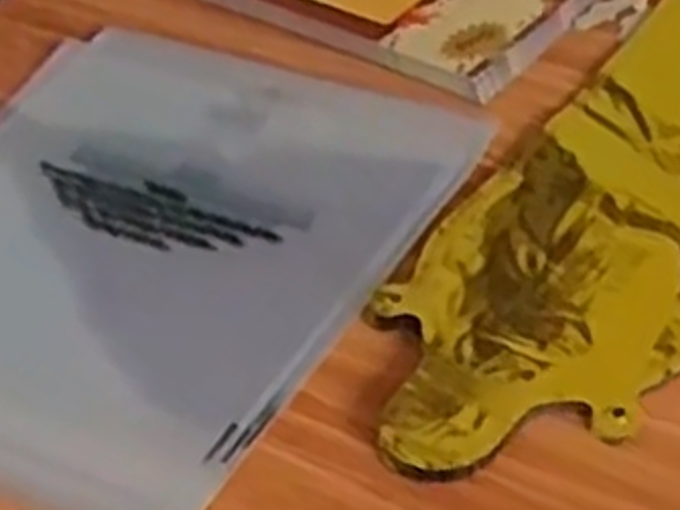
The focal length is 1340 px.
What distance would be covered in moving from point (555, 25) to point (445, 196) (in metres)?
0.104

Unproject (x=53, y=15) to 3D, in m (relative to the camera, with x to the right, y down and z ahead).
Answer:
(-0.133, -0.114, 0.680)

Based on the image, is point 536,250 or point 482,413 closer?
point 482,413

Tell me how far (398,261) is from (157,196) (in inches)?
4.10

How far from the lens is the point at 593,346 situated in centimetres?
42.7

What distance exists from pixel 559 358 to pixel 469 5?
0.192 m

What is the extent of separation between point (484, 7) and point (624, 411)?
216 millimetres

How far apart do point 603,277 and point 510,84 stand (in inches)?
4.51

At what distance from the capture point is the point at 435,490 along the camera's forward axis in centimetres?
40.7

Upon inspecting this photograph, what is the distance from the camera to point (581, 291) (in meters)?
0.444

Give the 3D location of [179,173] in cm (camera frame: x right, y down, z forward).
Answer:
(-6.0, -3.1, 53.3)

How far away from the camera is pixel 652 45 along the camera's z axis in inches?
21.06

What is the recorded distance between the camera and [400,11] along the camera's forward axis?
56.3cm

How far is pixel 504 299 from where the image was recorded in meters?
0.445

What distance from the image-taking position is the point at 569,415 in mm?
414

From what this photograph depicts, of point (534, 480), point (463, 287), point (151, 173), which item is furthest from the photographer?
point (151, 173)

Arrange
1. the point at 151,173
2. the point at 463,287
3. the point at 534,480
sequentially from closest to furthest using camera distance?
the point at 534,480 → the point at 463,287 → the point at 151,173

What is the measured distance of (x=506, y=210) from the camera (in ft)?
1.577

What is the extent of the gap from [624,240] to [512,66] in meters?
0.109

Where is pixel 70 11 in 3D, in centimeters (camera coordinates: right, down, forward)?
(-12.7, -11.7, 68.4)

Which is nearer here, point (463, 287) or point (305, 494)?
point (305, 494)

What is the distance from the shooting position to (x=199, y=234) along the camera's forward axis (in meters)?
0.510
